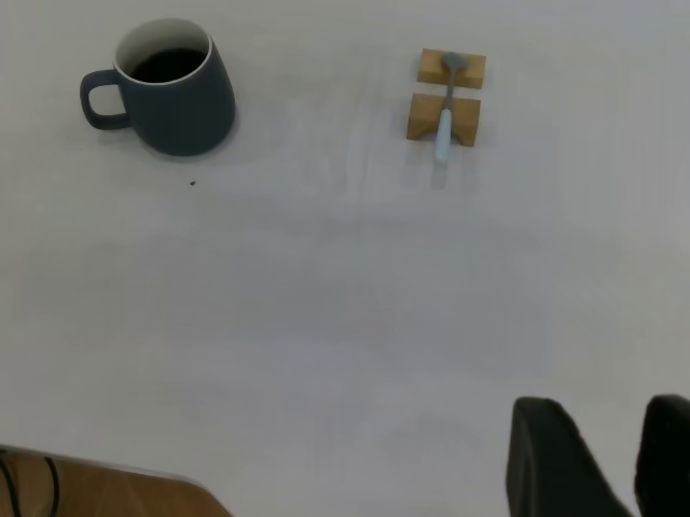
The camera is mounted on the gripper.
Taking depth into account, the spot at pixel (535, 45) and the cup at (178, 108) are 35.1 cm apart.
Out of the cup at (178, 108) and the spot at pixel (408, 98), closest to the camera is the cup at (178, 108).
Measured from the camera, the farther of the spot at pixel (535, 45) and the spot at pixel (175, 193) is the spot at pixel (535, 45).
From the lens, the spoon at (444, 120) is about 55.7 cm away.
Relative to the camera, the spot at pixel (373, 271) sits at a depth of 52.1 cm.
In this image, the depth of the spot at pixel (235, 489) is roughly 43.9 cm.
